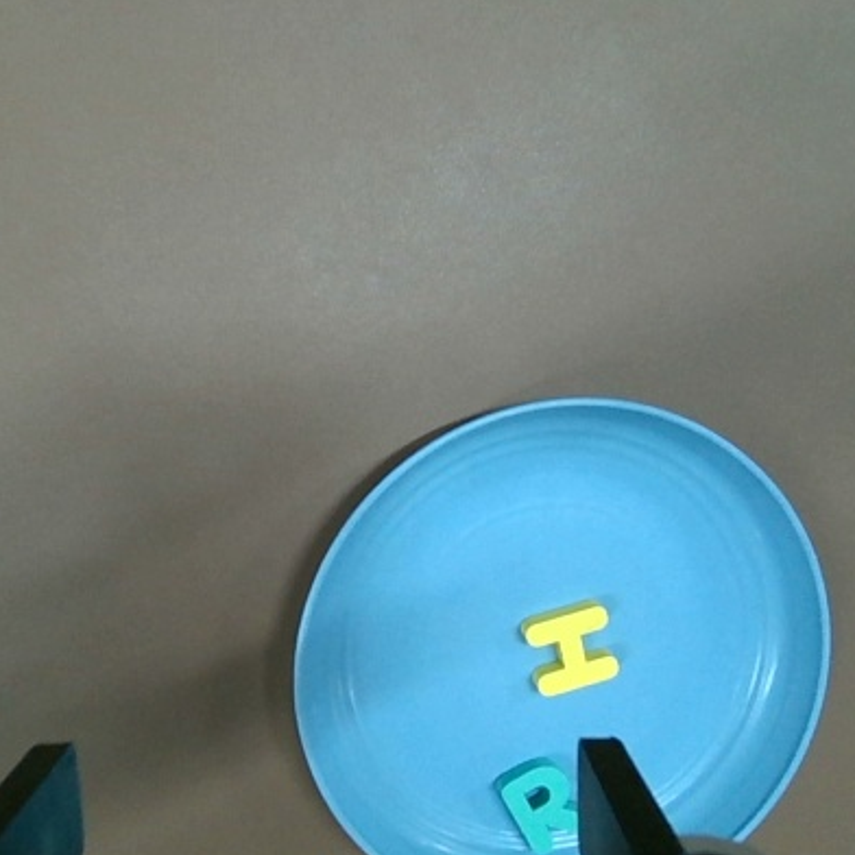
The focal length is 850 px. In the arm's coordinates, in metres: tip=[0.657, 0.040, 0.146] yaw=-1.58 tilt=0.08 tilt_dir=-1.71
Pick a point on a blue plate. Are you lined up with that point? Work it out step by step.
Blue plate: pixel (544, 507)
Spot straight below the gripper: (321, 575)
Gap right in the image ≈ 0.082 m
Gap up in the image ≈ 0.017 m
Image right, in the arm's axes = (cos(yaw), sin(yaw)) = (cos(-1.58), sin(-1.58)) = (-0.009, -1.000)
Image up, in the arm's axes = (-sin(yaw), cos(yaw)) = (1.000, -0.009)
Move = gap right × image right + gap up × image up = 0.082 × (-0.009, -1.000) + 0.017 × (1.000, -0.009) = (0.016, -0.082) m
Goal = tip + move = (0.657, 0.040) + (0.016, -0.082) = (0.673, -0.042) m
Distance to move = √(0.016² + (-0.082)²) = 0.084 m
Lined up (within 0.02 m)? 0.084 ≥ 0.02, so no
